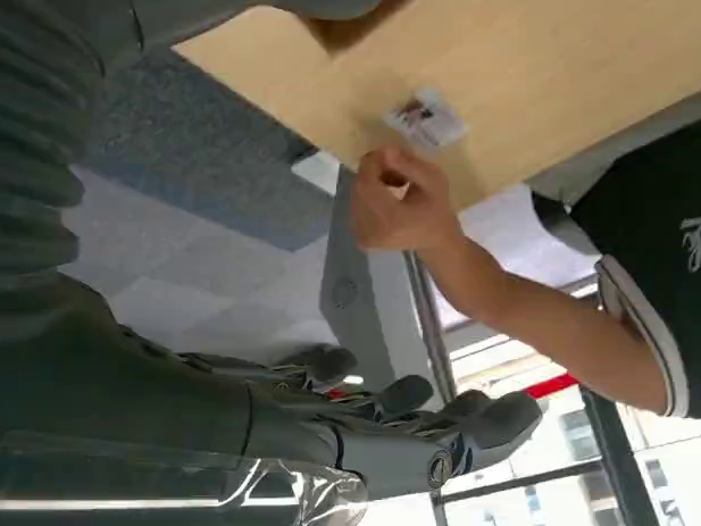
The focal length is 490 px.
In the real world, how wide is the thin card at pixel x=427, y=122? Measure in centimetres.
5.1 cm
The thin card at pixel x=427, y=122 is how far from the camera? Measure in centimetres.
47.5 cm
